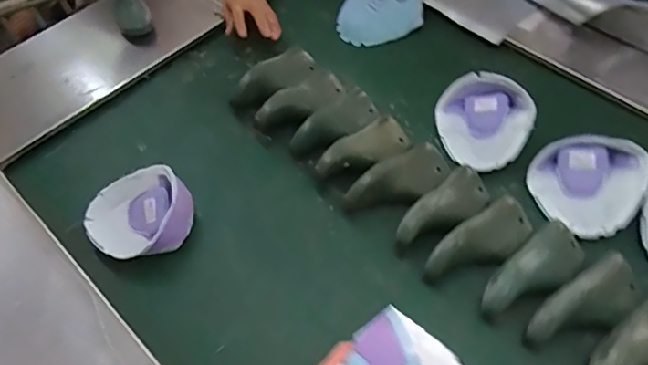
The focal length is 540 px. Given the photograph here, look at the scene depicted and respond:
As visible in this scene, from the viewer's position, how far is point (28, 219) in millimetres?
793

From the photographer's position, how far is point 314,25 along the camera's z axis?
1031 mm

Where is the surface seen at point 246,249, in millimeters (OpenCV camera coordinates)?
(-113, 98, 787)

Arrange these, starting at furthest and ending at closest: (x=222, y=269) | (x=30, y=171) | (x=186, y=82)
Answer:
1. (x=186, y=82)
2. (x=30, y=171)
3. (x=222, y=269)

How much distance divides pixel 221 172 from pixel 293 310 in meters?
0.28

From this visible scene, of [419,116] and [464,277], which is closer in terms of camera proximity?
[464,277]

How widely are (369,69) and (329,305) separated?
0.46 meters

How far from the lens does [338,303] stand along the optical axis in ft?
2.33

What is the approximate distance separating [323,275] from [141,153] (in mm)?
371

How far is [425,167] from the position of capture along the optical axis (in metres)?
0.80

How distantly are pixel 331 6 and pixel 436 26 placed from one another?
0.21 metres

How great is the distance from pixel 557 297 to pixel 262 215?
1.396ft

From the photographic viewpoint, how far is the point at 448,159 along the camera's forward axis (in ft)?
2.75

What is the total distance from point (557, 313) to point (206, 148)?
1.911 ft

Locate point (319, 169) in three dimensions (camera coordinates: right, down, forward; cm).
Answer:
(-0.6, -2.0, 80.0)

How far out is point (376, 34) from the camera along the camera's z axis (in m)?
1.01

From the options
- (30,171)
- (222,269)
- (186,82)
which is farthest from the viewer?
(186,82)

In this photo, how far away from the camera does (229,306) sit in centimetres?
72.9

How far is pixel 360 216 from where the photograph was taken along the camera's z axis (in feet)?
2.60

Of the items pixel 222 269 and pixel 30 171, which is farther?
pixel 30 171

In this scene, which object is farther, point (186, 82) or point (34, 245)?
point (186, 82)

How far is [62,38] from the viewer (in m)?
1.03

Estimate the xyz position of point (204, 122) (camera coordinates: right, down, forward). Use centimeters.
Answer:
(-20.5, -10.3, 92.7)
